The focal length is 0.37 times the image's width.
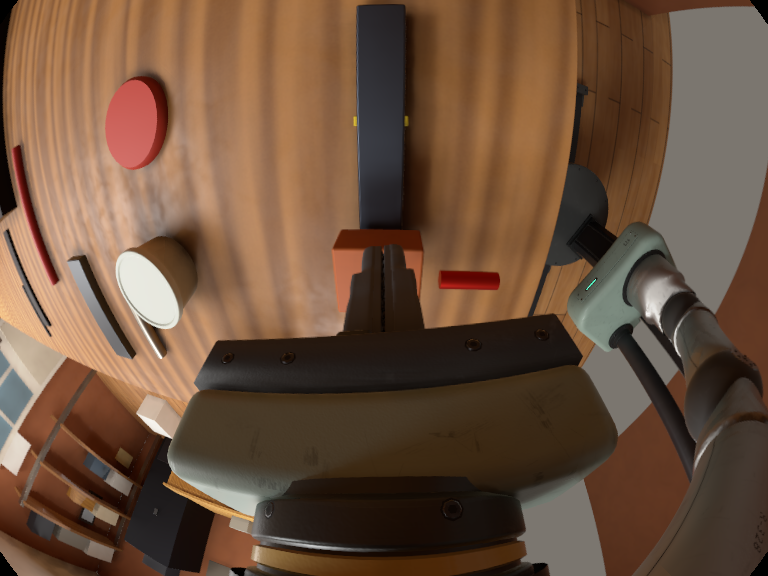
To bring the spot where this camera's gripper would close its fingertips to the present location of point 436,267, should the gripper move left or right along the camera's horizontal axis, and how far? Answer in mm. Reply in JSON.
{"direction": "right", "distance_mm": 50}

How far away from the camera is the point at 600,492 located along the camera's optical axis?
2.59 metres

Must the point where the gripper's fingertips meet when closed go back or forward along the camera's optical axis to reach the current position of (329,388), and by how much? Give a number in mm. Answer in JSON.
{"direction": "back", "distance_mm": 100}

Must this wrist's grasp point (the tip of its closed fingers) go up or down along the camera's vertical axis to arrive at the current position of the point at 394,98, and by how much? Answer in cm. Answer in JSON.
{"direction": "up", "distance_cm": 11.8}

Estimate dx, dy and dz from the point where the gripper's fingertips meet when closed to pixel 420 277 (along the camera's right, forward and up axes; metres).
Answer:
(0.025, 0.031, -0.009)

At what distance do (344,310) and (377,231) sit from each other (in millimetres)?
65

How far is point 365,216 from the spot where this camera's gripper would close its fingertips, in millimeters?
71

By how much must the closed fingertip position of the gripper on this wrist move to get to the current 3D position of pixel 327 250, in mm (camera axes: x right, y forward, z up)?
(-54, 97, 19)

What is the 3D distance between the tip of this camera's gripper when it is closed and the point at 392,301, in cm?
5.5

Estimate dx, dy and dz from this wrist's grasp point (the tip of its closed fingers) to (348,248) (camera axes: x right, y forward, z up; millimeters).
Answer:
(-24, 21, 10)

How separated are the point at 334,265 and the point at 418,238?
0.205 ft

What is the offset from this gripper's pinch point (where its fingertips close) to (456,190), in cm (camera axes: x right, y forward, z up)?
(6.1, 6.0, 6.7)

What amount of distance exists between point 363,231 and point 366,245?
2.5 centimetres

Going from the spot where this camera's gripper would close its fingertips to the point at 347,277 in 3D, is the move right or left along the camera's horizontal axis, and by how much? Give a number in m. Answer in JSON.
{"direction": "left", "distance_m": 0.026}

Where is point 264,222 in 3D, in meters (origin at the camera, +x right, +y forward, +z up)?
(-0.113, 0.245, 0.062)

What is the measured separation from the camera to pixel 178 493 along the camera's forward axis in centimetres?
196.6

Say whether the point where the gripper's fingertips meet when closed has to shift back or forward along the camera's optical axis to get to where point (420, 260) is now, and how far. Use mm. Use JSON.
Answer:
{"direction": "forward", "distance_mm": 23}

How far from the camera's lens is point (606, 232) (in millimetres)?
766

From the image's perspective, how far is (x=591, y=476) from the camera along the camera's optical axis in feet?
9.64

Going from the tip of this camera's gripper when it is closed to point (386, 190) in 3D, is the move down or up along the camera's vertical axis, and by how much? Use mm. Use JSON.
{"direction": "up", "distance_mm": 59}
